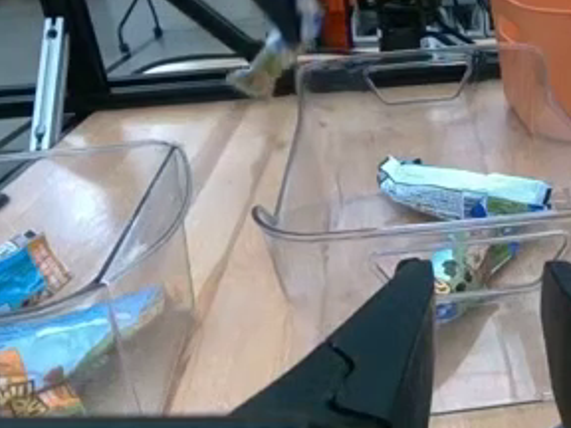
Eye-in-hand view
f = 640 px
**Question:** Can you tell how far the point at (227, 308) is from the camera?
**Answer:** 40 cm

**Question:** how far apart the point at (227, 308) and the point at (232, 278)
**Answer:** 3 cm

**Question:** Could you check which is nearer to the camera, the point at (24, 42) or the point at (284, 147)?
**Answer:** The point at (284, 147)

**Question:** Give the depth of the point at (232, 278) relative to the camera.
**Answer:** 43 cm

**Question:** What's the camera's distance to the point at (542, 355)?
**Answer:** 27 cm

